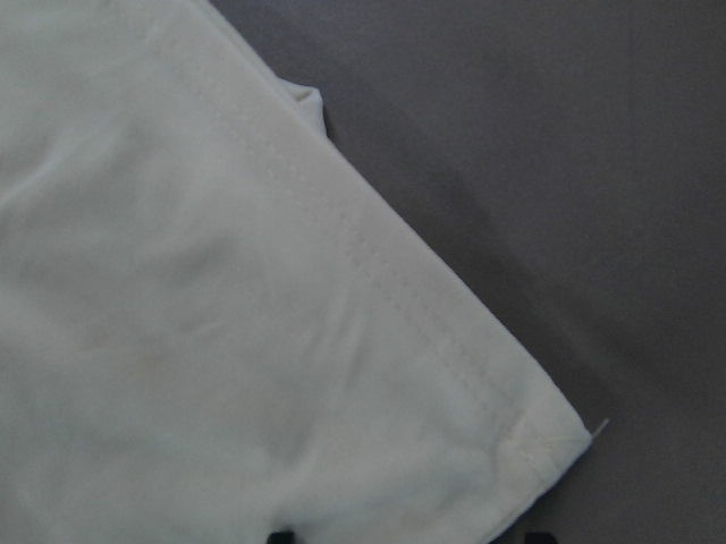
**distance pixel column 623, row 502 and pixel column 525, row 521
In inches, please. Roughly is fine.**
1 in.

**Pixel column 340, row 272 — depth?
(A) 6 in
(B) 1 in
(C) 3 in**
(A)

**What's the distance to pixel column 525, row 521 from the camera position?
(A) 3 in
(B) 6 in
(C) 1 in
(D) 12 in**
(B)

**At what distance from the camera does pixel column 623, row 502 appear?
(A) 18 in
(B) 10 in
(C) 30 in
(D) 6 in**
(D)

